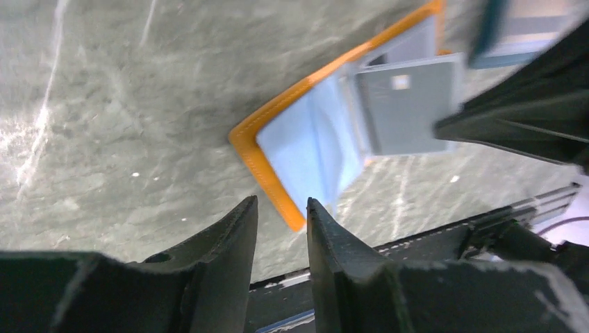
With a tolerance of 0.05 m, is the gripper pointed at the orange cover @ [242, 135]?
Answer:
Yep
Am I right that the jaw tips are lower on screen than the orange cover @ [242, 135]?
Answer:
Yep
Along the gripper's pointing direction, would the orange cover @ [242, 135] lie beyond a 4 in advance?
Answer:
Nope
